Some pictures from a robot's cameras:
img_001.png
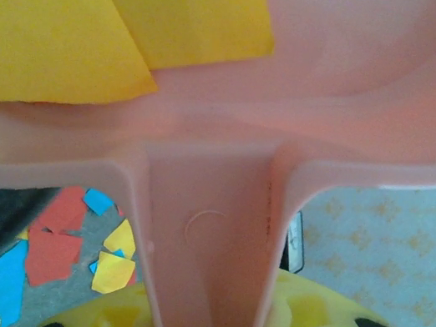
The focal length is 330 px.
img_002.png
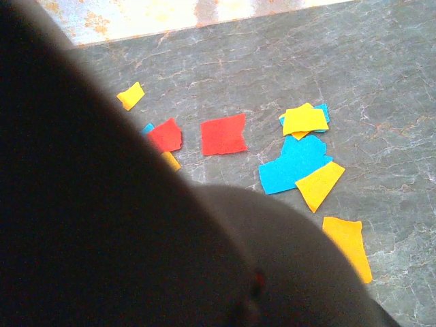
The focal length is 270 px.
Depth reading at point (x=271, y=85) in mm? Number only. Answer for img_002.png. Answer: 402
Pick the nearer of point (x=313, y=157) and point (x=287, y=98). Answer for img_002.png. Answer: point (x=313, y=157)
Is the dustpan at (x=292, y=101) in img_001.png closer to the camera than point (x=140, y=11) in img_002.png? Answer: Yes
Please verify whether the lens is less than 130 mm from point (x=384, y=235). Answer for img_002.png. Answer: No
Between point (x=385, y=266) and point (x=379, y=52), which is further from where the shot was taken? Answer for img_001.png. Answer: point (x=385, y=266)
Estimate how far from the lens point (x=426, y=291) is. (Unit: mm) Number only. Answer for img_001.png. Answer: 705
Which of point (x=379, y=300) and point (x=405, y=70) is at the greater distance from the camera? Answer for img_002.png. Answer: point (x=405, y=70)
